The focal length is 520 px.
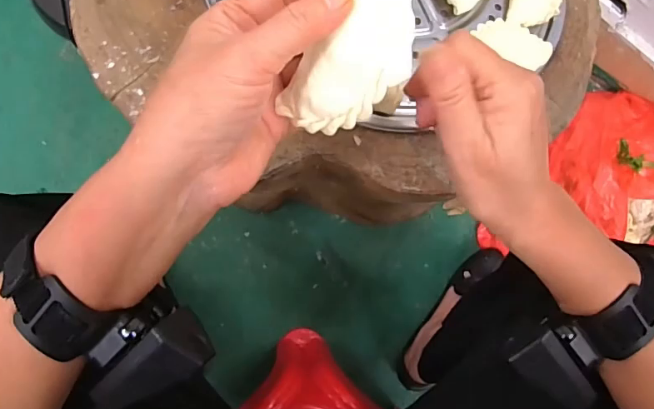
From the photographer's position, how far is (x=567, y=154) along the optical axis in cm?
69.5

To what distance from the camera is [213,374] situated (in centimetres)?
69.4

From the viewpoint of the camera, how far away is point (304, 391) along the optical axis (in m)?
0.572

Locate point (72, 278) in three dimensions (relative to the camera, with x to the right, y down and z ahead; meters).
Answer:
(-0.106, 0.034, 0.197)

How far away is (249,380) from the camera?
0.693 metres

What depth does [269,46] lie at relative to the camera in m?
0.185

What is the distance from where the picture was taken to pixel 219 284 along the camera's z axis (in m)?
0.686

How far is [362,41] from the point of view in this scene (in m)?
0.202

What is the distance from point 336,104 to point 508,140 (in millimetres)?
78

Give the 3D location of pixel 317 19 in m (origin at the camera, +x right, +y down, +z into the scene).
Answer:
(-0.003, -0.071, 0.189)

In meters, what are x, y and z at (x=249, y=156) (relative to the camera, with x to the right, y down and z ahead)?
(-0.033, -0.020, 0.216)

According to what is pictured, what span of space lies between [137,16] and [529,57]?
0.957 ft

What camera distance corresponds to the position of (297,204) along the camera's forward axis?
71.8cm

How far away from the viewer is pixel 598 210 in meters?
0.641
